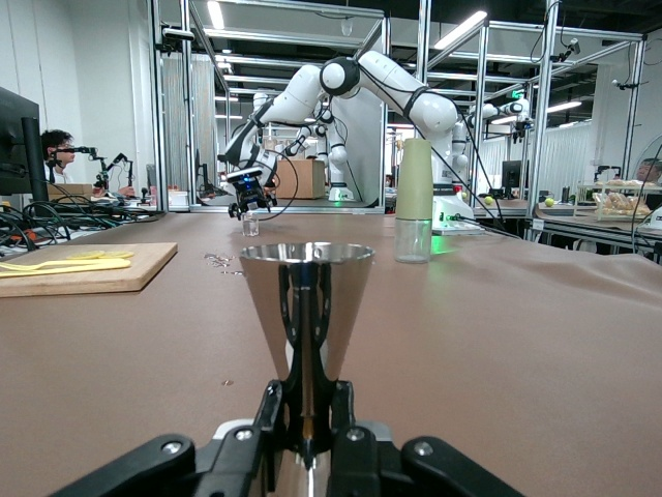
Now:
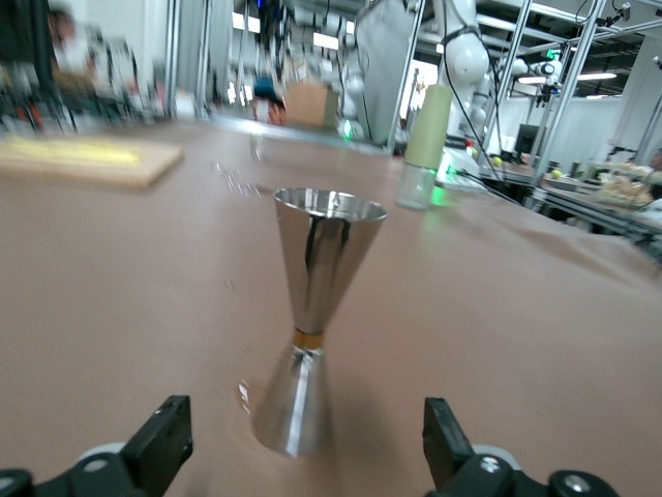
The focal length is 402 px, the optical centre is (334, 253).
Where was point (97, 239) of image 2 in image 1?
[83, 356]
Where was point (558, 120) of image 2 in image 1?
[538, 152]
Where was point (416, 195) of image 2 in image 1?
[415, 247]
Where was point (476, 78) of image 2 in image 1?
[449, 127]
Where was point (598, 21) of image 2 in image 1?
[552, 58]
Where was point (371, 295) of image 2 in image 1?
[385, 367]
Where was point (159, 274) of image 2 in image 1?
[149, 385]
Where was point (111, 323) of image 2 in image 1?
[89, 458]
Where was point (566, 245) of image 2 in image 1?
[580, 272]
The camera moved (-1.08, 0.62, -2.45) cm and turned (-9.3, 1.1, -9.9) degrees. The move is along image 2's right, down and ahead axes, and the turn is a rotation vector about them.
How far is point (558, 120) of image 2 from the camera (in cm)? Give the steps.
Match in image 1: (538, 152)
Lens distortion: small
Corrected for the turn = (538, 152) rotated by (9.3, -1.1, 9.9) degrees = (559, 119)
Parallax in x = 559 - 558 = 1 px, too small to triangulate
Estimated depth ≈ 197.5 cm
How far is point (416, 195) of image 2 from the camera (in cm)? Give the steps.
Match in image 1: (415, 247)
Lens distortion: small
Corrected for the turn = (415, 247) rotated by (9.3, -1.1, 9.9) degrees = (414, 195)
Parallax in x = 414 - 416 = -2 px, too small to triangulate
Estimated depth ≈ 79.3 cm
